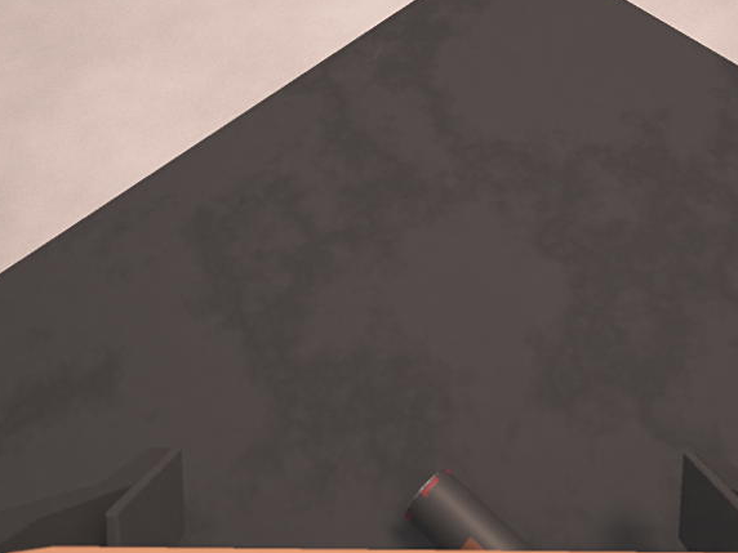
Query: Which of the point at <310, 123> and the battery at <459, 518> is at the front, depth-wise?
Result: Looks like the battery at <459, 518>.
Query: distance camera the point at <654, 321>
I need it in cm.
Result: 17.2 centimetres from the camera.
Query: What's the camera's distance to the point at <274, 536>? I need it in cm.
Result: The depth is 15.8 centimetres.
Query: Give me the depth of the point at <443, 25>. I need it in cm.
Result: It's about 23.7 centimetres away.
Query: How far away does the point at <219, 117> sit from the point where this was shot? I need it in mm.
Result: 230 millimetres from the camera.
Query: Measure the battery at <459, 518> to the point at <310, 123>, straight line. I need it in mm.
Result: Estimated: 137 millimetres.
